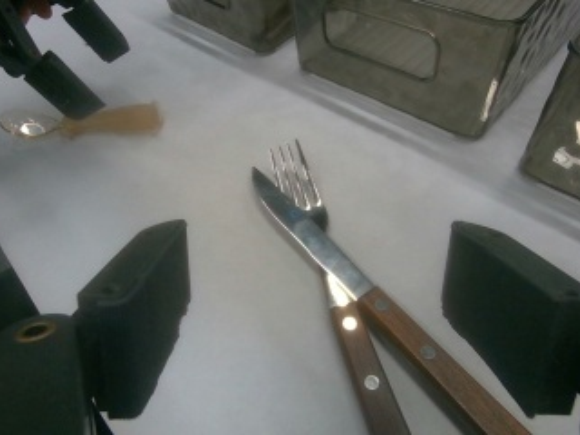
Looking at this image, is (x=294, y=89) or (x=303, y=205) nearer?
(x=303, y=205)

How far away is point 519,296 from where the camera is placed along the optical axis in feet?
0.24

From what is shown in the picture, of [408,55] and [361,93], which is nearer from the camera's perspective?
[408,55]

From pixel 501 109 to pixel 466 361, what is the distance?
0.16 metres

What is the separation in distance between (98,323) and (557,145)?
0.22 meters

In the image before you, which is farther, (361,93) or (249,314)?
(361,93)

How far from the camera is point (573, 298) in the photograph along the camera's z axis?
0.218 ft

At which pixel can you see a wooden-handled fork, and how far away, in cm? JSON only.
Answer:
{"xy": [316, 218], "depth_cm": 22.3}

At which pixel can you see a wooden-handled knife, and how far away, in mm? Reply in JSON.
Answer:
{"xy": [323, 249], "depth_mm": 206}

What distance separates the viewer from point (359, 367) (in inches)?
6.58

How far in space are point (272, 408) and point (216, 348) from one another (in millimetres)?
39

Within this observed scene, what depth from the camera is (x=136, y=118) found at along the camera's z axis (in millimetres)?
290

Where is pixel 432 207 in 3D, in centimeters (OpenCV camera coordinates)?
(7.9, -0.6, 22.2)

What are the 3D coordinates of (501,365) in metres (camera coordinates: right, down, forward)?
(0.043, 0.030, 0.081)

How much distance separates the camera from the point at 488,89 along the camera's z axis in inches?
8.51

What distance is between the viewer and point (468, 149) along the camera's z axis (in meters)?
0.24

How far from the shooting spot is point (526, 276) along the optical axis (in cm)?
7.3

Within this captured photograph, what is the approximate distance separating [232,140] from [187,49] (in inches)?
5.40

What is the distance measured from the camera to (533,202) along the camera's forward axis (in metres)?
0.22
